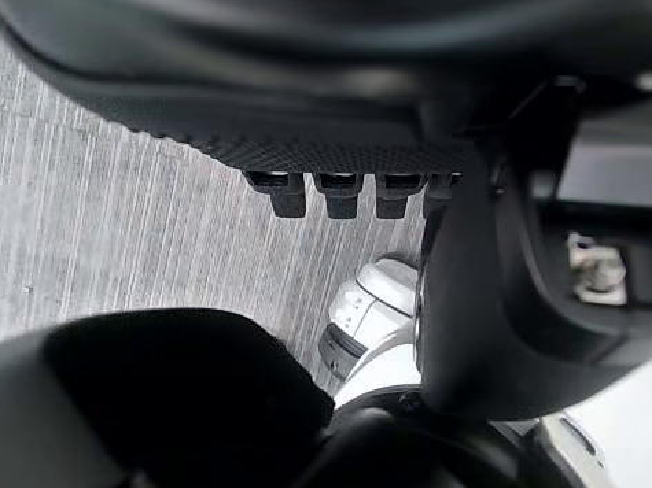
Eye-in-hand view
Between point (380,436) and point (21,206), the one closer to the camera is point (380,436).
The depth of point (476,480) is 7 centimeters.
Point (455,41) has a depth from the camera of 4 centimeters.
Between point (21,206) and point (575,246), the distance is 99 centimeters.
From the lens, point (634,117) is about 4 centimeters away.
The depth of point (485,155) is 6 centimeters.
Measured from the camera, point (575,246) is 5 centimeters away.
